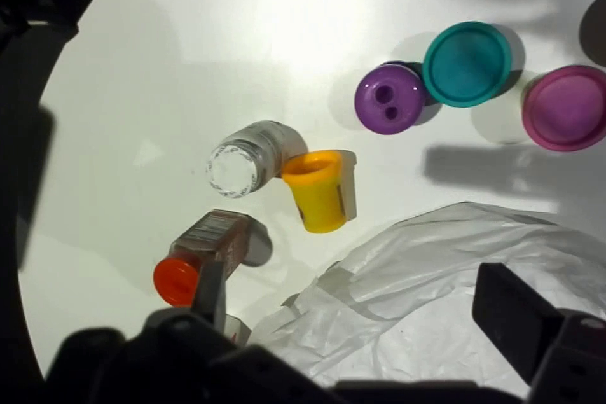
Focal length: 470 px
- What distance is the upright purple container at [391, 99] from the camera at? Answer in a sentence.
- The distance between the lens and the upright purple container at [391, 99] is 310 mm.
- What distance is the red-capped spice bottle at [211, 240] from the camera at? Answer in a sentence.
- The distance between the lens and the red-capped spice bottle at [211, 240] is 372 mm.
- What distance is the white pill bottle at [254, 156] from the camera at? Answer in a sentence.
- The distance between the lens and the white pill bottle at [254, 156] is 319 mm.
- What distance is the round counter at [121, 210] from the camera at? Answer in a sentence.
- The distance between the lens and the round counter at [121, 210] is 486 mm.
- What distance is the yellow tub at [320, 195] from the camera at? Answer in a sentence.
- The distance between the lens and the yellow tub at [320, 195] is 358 mm.
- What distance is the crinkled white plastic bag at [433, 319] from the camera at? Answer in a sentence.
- The distance between the lens and the crinkled white plastic bag at [433, 319] is 411 mm.
